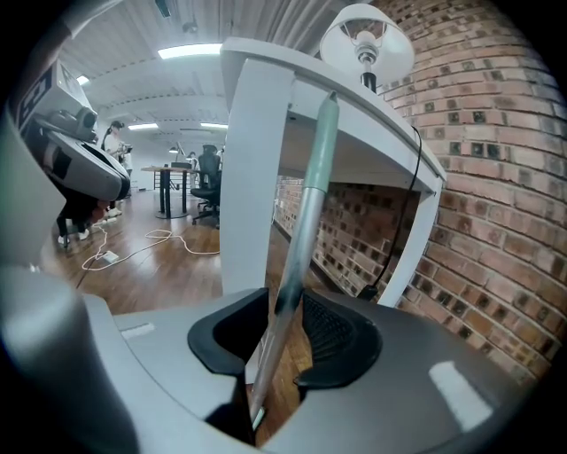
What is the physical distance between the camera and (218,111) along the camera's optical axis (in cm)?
319.2

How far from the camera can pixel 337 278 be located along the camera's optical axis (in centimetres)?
75.9

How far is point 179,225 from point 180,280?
1.13 meters

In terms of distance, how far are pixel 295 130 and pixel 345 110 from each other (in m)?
0.07

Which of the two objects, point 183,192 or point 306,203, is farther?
point 183,192

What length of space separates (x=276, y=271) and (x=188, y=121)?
6.11m

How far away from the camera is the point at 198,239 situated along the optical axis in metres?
1.22

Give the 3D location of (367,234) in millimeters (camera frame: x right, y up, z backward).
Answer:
(397, -56, -592)

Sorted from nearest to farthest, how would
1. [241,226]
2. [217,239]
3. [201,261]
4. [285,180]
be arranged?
[241,226]
[201,261]
[217,239]
[285,180]

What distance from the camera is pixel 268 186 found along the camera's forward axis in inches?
4.67

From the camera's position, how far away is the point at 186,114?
3.14 m

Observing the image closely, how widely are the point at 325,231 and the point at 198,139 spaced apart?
19.672 ft

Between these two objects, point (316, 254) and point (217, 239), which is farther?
point (217, 239)

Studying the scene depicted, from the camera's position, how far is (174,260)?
83.1 cm

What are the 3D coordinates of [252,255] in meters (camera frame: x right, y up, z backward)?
(-0.035, -0.034, -0.135)

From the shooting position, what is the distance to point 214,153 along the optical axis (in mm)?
2091

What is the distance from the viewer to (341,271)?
0.73 m

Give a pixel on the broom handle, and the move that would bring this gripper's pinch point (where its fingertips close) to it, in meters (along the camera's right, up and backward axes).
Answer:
[314,177], offset (0.029, 0.087, 0.010)
